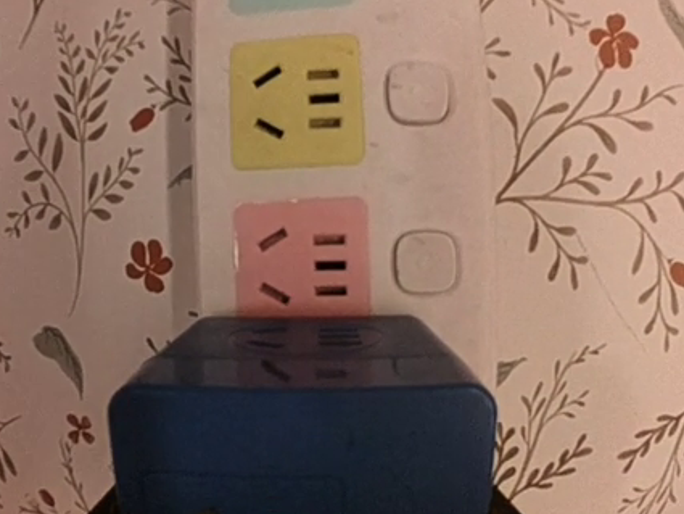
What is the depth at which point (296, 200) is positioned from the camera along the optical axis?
0.445 ft

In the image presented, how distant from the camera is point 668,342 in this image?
0.160 m

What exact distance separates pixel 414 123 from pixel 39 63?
0.137 meters

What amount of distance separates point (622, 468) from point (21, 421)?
0.716 ft

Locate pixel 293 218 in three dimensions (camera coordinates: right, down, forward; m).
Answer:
(-0.012, -0.010, 0.136)

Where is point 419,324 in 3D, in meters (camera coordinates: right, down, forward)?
(0.017, 0.015, 0.123)

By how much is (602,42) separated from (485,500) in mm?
145

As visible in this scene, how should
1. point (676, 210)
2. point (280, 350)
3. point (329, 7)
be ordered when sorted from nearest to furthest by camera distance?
1. point (280, 350)
2. point (329, 7)
3. point (676, 210)

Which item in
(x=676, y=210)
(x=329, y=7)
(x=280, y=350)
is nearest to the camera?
(x=280, y=350)

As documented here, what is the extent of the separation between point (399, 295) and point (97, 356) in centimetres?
10.9

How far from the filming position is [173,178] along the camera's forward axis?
0.168 meters

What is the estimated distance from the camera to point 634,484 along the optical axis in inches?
6.43

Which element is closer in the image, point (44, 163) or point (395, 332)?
point (395, 332)

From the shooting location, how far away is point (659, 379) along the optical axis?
16.0 centimetres

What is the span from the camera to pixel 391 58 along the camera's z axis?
132 millimetres

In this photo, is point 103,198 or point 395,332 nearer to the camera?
point 395,332

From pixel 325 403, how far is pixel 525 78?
0.127 m

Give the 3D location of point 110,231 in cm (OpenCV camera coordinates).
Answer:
(-7.7, -0.8, 17.1)

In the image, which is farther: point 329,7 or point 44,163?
point 44,163

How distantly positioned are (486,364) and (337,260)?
0.047 meters

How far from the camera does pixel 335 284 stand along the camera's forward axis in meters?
0.136

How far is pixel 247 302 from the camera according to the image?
138 mm

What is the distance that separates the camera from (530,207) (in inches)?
6.32
